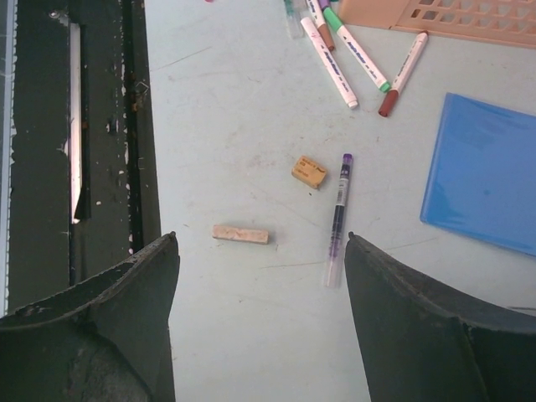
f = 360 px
### Would you need to slide right to line up with the purple pen near (332, 280)?
yes

### Estimate the left/right move needed to align the gripper with the stiff blue plastic folder. Tell me briefly.
28.1cm right.

### Still short of the stiff blue plastic folder after the jaws advance 12cm straight ahead?
yes

